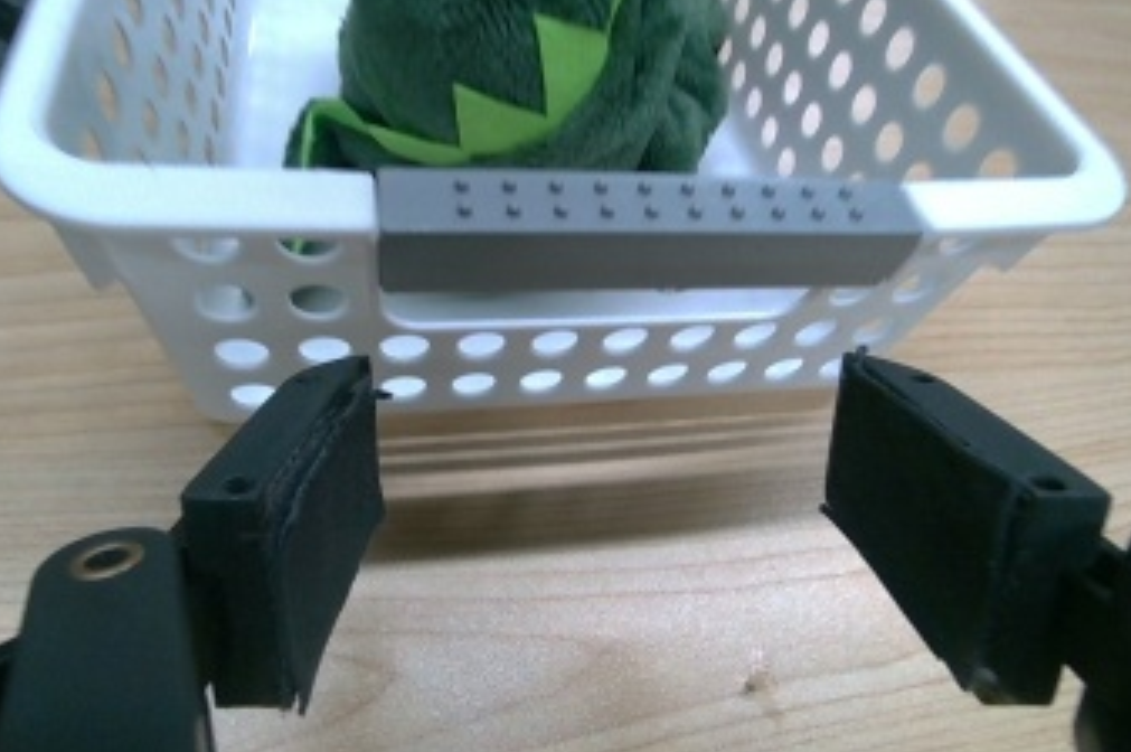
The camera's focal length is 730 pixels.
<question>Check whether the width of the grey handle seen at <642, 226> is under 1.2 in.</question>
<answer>Yes.</answer>
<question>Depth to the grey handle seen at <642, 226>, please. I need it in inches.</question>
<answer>3.9 in.</answer>
